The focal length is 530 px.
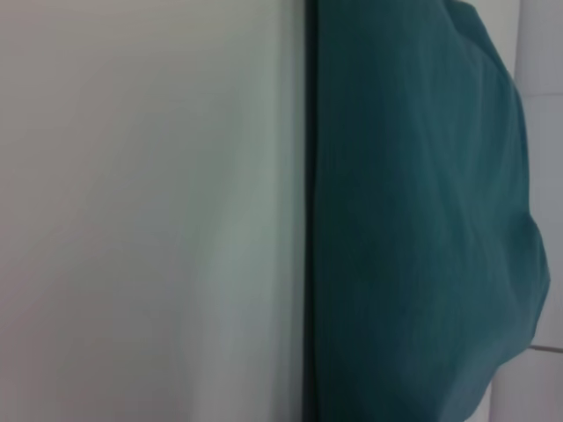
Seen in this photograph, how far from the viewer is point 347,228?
0.16 m

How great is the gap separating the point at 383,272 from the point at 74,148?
101 millimetres

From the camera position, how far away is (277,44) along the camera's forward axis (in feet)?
0.50

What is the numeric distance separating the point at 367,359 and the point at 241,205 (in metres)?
0.07

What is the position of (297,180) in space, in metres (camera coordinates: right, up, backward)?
(0.007, 0.011, -0.167)

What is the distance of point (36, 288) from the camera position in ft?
0.28

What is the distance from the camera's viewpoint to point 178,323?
11.7 centimetres

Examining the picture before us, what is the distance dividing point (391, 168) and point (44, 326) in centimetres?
10.8

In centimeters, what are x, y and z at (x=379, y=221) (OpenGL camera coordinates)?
(3.1, -0.2, -16.2)

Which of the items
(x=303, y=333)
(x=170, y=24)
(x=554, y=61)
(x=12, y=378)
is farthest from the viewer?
(x=554, y=61)

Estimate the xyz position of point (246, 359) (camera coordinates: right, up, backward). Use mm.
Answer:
(-8, -38, -143)

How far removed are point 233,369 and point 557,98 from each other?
808 mm

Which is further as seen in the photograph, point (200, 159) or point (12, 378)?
point (200, 159)

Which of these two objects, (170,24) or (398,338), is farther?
(398,338)

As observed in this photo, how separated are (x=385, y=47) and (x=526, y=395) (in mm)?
612

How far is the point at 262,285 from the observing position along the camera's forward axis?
14.9 centimetres

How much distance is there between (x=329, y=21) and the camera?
164 mm

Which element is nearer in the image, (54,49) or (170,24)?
(54,49)

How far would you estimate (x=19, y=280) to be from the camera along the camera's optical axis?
83 mm

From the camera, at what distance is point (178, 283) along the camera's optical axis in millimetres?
116

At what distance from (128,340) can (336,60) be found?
0.10m

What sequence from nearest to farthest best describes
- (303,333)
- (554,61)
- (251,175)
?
(251,175), (303,333), (554,61)

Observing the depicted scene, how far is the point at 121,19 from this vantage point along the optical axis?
10.0 cm
